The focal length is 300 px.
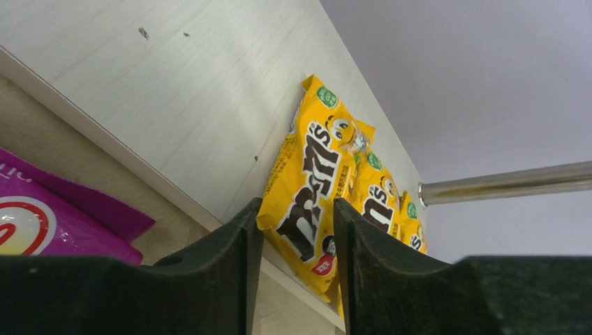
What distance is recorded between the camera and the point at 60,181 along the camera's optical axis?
0.353 feet

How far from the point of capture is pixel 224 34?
15.7cm

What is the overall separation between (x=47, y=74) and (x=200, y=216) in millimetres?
73

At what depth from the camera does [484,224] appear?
41.6 centimetres

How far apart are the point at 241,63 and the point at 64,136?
0.088 meters

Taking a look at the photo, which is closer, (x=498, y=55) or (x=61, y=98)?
(x=61, y=98)

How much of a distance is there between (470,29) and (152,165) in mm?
356

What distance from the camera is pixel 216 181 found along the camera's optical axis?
0.138m

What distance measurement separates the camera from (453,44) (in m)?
0.341

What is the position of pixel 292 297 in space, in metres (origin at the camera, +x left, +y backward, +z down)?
(0.007, -0.253, 0.104)

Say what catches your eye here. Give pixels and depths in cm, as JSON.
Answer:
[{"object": "yellow packet", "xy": [307, 182], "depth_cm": 14.8}]

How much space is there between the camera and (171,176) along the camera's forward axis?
0.122 meters

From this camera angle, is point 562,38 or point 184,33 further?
point 562,38

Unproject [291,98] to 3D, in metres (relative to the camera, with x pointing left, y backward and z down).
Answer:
(0.007, -0.191, -0.047)

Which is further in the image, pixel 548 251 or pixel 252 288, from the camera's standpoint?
pixel 548 251

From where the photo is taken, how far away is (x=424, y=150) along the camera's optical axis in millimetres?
411

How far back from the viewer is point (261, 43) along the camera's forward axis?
17.8 cm

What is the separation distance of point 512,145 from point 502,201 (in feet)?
0.253
